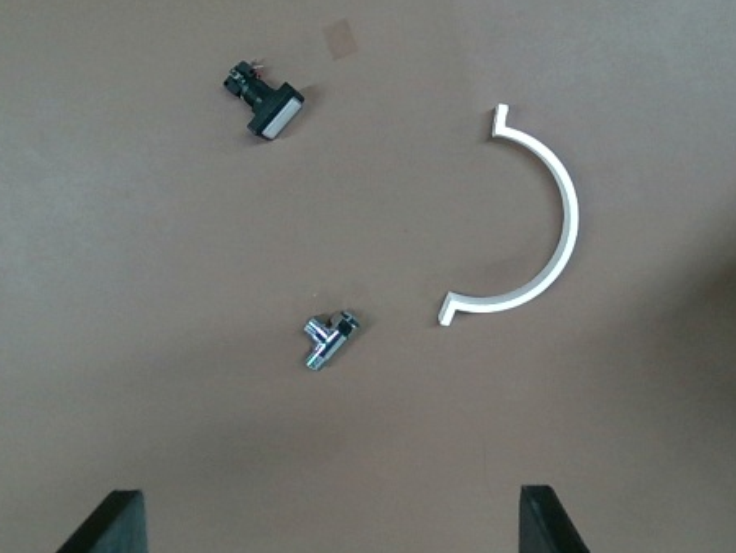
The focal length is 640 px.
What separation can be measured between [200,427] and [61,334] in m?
0.16

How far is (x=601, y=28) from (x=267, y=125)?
0.29 meters

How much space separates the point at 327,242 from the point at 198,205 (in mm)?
120

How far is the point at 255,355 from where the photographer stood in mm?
585

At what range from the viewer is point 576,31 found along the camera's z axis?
524 millimetres

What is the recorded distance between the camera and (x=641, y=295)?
554mm

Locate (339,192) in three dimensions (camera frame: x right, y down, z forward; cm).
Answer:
(-2.5, -7.4, 55.7)

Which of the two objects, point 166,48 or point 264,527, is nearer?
point 166,48

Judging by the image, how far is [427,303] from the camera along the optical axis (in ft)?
1.86

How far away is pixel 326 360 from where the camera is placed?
0.57 metres

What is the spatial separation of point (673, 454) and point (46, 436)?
58.7 centimetres

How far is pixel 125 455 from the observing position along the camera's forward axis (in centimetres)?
60.8

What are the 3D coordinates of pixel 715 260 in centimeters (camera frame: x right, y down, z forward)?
(30.3, -1.4, 54.5)

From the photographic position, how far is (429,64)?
0.54 meters

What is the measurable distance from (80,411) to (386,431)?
0.952 ft

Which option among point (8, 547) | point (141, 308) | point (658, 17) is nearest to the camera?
point (658, 17)

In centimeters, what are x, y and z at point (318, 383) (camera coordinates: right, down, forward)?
(-4.6, 9.8, 58.5)

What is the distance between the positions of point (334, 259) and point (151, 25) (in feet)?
0.85

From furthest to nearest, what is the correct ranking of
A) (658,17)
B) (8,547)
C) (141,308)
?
1. (8,547)
2. (141,308)
3. (658,17)

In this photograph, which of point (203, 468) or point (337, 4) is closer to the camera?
point (337, 4)

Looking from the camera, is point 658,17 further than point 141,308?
No

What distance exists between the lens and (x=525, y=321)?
56.4cm

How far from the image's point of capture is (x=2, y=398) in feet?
1.99
